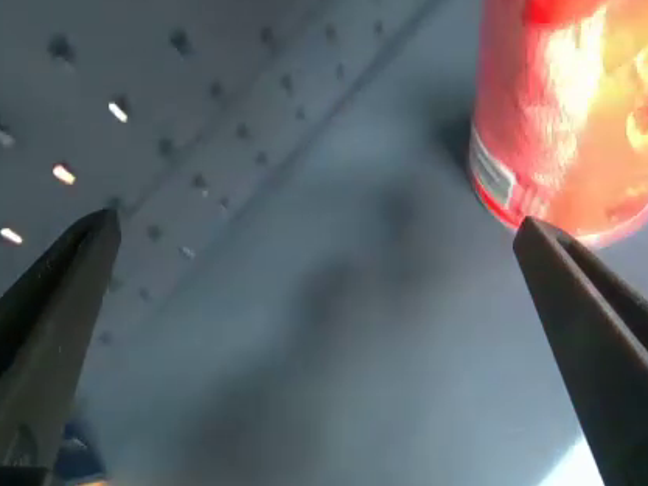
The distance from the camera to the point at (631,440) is 0.089m.
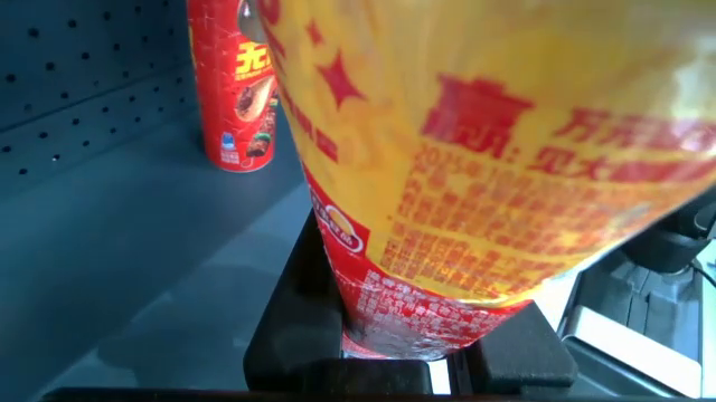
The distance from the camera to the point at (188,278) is 0.249m.
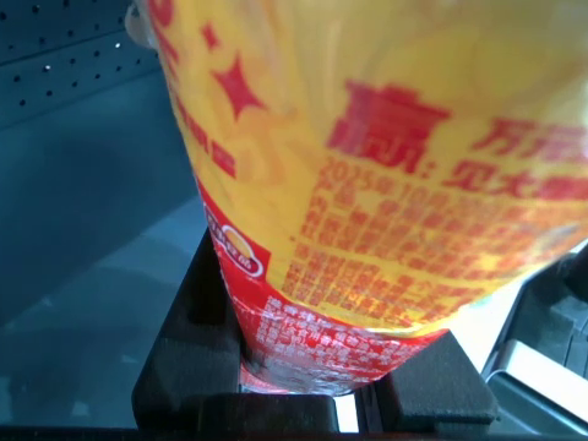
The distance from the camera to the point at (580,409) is 0.354m.
